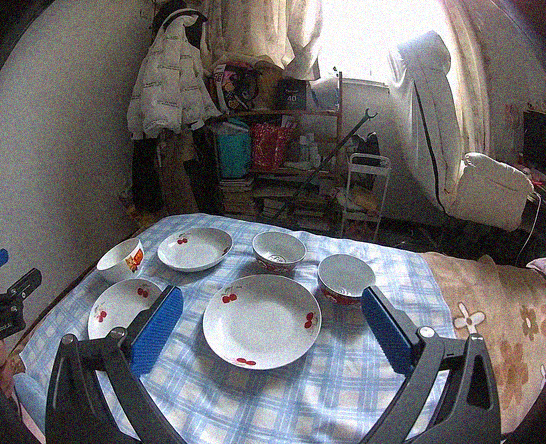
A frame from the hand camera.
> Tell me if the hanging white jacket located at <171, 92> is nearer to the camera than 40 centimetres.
No.
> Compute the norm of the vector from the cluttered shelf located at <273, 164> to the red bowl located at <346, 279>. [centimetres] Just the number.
83.6
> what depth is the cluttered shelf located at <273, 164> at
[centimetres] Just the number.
108.9
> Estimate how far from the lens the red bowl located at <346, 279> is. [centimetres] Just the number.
38.9
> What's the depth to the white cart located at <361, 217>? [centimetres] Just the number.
91.7
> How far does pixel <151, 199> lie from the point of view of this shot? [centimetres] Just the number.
107.9
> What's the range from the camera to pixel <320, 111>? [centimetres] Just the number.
90.4
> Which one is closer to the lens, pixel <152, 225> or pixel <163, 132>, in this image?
pixel <152, 225>
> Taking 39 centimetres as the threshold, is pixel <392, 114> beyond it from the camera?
Yes.
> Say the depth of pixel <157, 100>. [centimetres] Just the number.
69.0
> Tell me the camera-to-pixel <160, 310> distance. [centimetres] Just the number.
8.2
